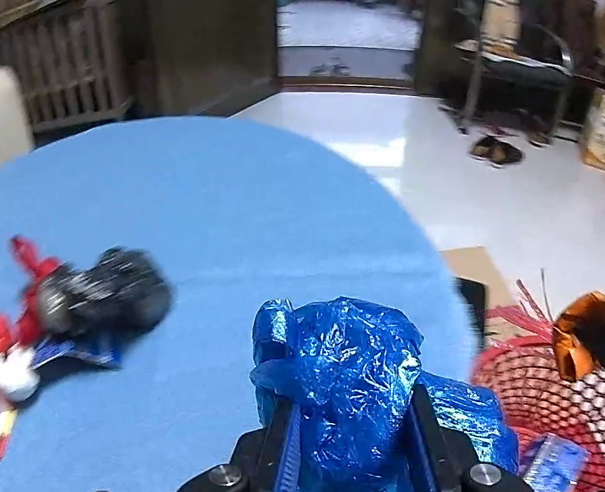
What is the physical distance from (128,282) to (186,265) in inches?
3.84

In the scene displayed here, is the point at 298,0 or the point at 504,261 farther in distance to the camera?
the point at 298,0

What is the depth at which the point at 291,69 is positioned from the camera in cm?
281.0

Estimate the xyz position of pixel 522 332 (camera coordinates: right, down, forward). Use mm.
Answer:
(325, 124, 544)

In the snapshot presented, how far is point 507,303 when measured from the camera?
1.902ft

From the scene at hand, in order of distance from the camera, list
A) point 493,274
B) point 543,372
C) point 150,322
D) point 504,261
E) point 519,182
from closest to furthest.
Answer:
1. point 150,322
2. point 543,372
3. point 493,274
4. point 504,261
5. point 519,182

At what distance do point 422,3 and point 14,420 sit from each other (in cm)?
272.7

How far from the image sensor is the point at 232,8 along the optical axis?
1919 millimetres

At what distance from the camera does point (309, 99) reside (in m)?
2.464

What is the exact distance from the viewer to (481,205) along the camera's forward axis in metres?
1.554

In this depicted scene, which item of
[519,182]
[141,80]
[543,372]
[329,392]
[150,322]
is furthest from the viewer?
[141,80]

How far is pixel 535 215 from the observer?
149.9 centimetres

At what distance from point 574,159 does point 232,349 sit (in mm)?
2328

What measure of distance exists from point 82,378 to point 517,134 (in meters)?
2.446

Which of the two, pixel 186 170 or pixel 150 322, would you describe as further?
pixel 186 170

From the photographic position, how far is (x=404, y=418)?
0.105 meters

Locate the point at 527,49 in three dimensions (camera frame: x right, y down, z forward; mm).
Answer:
(1342, -1271, 2103)

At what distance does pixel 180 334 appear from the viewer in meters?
0.336

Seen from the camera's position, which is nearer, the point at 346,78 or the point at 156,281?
the point at 156,281

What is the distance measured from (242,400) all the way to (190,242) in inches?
7.82

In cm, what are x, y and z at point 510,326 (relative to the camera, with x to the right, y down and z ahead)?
(30.7, 11.5, 55.0)

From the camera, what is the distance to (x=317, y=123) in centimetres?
216.7

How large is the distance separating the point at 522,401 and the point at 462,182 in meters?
1.437
